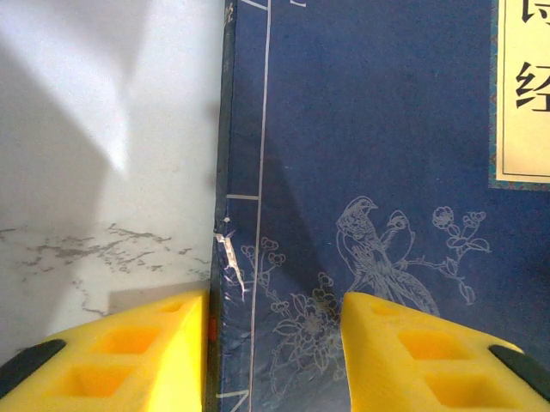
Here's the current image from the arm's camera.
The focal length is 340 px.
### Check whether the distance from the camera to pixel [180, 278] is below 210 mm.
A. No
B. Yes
B

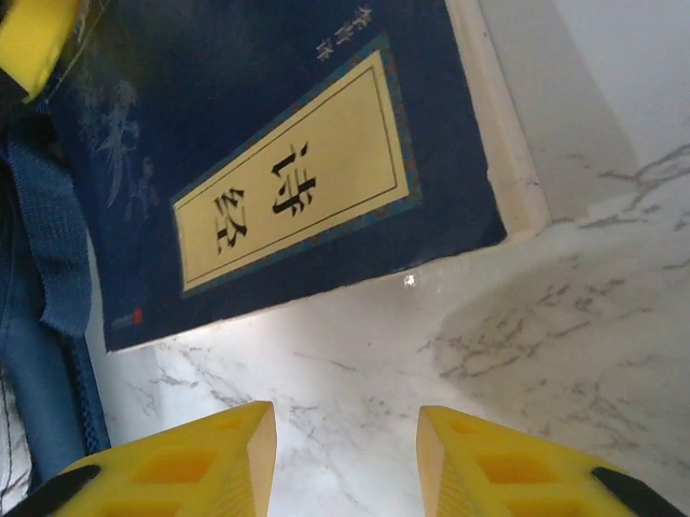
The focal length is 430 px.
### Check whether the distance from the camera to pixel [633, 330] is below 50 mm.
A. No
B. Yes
A

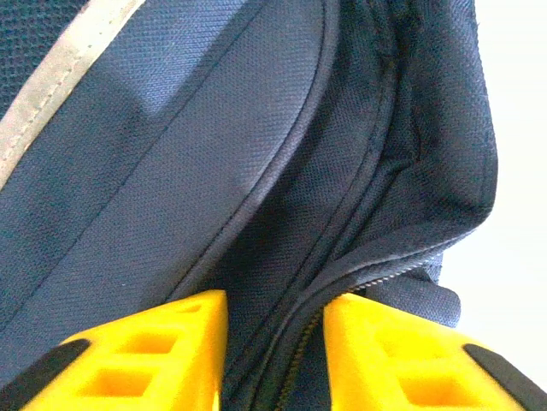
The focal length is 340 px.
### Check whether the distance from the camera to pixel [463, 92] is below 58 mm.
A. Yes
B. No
B

